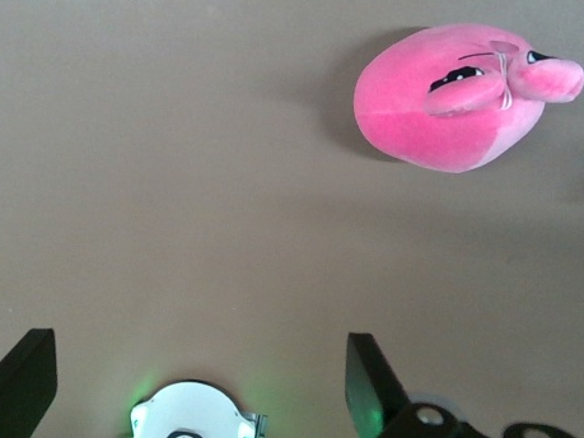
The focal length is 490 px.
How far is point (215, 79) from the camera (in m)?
0.57
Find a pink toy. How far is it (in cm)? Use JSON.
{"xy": [453, 94], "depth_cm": 38.7}
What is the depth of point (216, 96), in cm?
57.9
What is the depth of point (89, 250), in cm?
65.4
